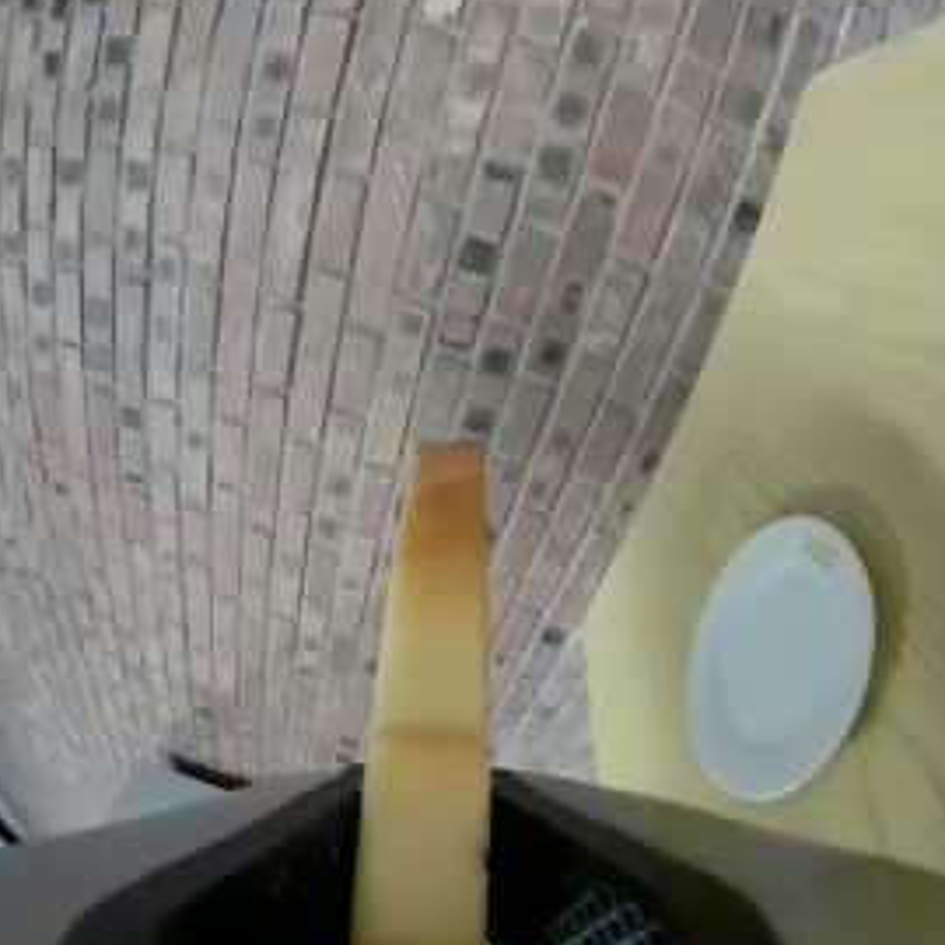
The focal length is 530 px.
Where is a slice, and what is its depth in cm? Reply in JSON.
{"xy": [425, 820], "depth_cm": 8.8}
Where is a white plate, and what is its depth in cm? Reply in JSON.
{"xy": [782, 649], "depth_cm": 25.8}
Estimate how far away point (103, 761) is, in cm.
156.3
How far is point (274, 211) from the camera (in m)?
0.619
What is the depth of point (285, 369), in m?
0.737
